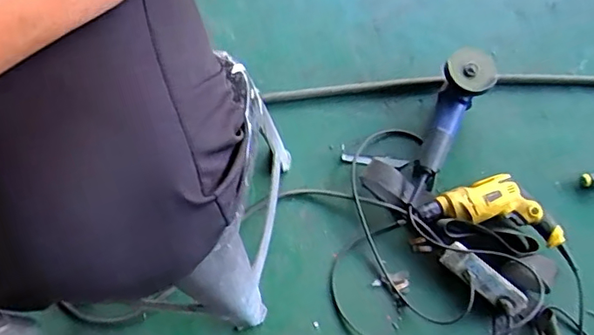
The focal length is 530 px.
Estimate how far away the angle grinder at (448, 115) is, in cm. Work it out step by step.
Endpoints: (490, 55), (419, 164)
True span ~ 27.6 cm
Span in the image = sqrt((490 - 419)**2 + (164 - 55)**2) = 130 px
Distance = focal length * true span / span in the image = 530 * 27.6 / 130 = 112.5 cm
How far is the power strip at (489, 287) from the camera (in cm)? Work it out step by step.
Endpoints: (446, 249), (523, 310)
True span ~ 18.8 cm
Span in the image = sqrt((523 - 446)**2 + (310 - 249)**2) = 98 px
Distance = focal length * true span / span in the image = 530 * 18.8 / 98 = 101.7 cm
